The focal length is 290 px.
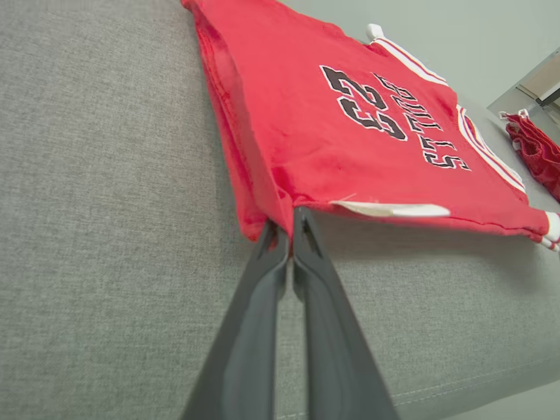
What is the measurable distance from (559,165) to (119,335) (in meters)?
0.59

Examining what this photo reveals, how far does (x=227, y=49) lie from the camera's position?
213 millimetres

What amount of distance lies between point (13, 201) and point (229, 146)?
0.11 meters

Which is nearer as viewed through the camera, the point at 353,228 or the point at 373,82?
the point at 353,228

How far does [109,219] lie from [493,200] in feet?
1.03

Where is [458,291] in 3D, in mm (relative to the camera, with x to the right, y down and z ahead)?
(148, 68, 233)

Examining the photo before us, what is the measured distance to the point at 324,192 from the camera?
176 millimetres

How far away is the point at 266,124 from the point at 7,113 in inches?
5.54

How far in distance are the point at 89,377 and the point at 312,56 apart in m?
0.31

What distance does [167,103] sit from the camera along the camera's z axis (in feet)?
0.59

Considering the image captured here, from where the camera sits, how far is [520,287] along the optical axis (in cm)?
28.0

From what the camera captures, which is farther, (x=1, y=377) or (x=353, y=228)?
(x=353, y=228)

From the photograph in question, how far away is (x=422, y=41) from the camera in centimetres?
80.0

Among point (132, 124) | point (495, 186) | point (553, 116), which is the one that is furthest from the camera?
point (553, 116)

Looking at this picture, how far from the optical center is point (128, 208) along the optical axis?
14.5cm

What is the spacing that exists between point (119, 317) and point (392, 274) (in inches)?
6.83

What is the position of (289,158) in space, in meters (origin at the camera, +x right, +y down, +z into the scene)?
(0.006, -0.033, 0.181)

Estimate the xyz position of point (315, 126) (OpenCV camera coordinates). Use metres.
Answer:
(0.027, -0.064, 0.216)

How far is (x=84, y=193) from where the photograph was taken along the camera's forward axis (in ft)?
0.45

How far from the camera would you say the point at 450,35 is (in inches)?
31.26

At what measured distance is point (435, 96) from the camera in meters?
0.40

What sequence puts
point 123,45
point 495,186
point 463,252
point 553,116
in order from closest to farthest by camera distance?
1. point 123,45
2. point 463,252
3. point 495,186
4. point 553,116

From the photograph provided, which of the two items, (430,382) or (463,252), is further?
(463,252)
